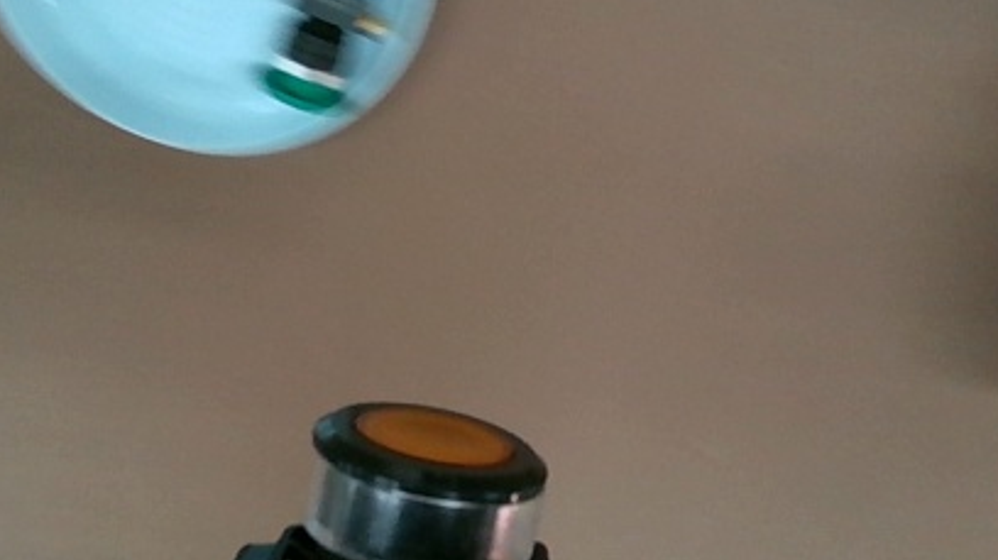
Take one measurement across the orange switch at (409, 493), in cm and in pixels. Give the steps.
Physical size ≈ 3.2 cm
Opposite edges: (319, 479), (539, 514)
Size in pixels = √((539 − 319)² + (514 − 479)²) = 223 px
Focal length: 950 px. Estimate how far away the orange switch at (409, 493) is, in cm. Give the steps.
Depth = focal length × physical size / size in pixels = 950 × 3.2 / 223 = 13.6 cm
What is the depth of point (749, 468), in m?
0.512
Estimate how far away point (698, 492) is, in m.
0.522
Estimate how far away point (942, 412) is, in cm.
48.9
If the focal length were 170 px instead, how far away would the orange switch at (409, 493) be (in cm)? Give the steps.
Depth = focal length × physical size / size in pixels = 170 × 3.2 / 223 = 2.4 cm
